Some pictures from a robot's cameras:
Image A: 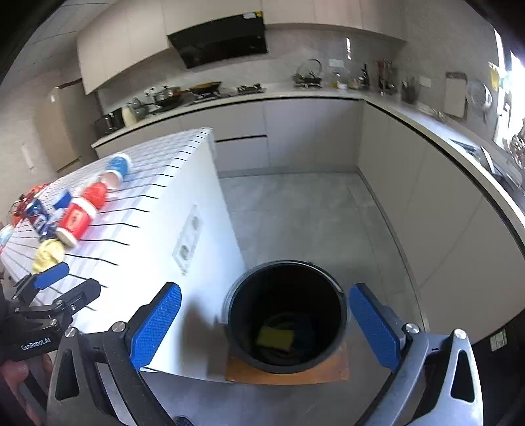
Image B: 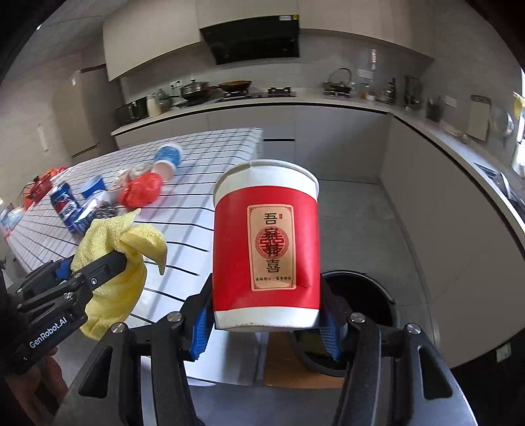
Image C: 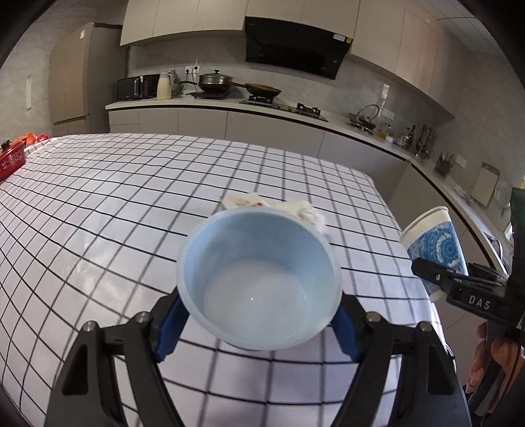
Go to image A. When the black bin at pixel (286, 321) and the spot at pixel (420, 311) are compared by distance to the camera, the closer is the black bin at pixel (286, 321).
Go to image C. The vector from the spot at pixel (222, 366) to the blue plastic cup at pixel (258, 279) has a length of 85 mm.
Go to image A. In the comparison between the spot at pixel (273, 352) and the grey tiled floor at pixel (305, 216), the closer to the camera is the spot at pixel (273, 352).
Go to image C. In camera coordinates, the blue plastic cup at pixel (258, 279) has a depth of 124 mm.
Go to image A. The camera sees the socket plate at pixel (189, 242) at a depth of 495 mm.
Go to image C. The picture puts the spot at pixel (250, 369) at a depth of 133 mm.
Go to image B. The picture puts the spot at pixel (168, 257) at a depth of 234 mm.
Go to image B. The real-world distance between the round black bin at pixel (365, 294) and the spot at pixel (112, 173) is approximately 792 mm.
